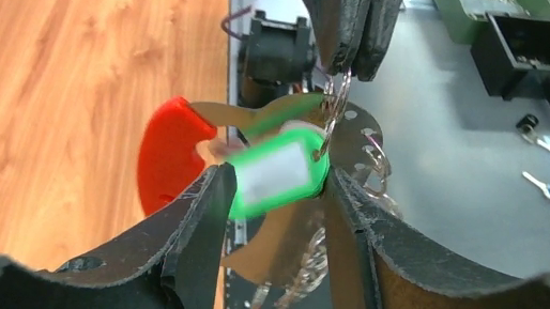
The estimated depth of the bright green tag from the camera is 15 cm.
